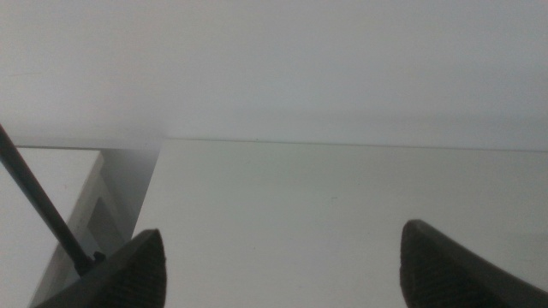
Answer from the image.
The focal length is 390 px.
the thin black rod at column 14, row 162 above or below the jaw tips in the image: Above
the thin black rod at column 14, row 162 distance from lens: 35.8 cm
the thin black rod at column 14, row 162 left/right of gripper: Left
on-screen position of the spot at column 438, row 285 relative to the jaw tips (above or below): Below
